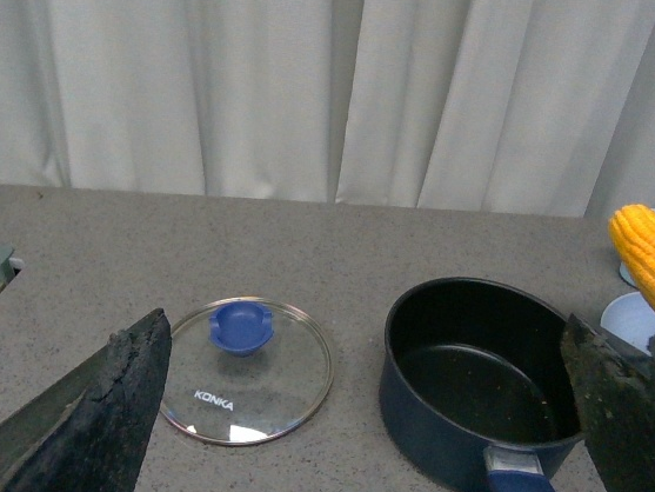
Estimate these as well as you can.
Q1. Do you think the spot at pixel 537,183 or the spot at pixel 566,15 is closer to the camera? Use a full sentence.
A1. From the camera's viewpoint, the closer of the spot at pixel 537,183 and the spot at pixel 566,15 is the spot at pixel 566,15.

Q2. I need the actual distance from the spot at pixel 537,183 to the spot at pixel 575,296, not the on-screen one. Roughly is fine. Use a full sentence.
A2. The real-world distance between the spot at pixel 537,183 and the spot at pixel 575,296 is approximately 20 cm.

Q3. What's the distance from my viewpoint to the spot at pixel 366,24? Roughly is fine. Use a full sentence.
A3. From where the picture was taken, the spot at pixel 366,24 is about 55 cm away.

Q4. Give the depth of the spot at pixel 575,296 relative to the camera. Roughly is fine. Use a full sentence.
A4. The estimated depth of the spot at pixel 575,296 from the camera is 57 cm.

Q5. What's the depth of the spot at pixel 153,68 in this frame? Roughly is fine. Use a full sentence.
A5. The photo places the spot at pixel 153,68 at a depth of 60 cm.

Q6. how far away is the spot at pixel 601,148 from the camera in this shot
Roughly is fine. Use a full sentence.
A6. The spot at pixel 601,148 lies at roughly 67 cm from the camera.

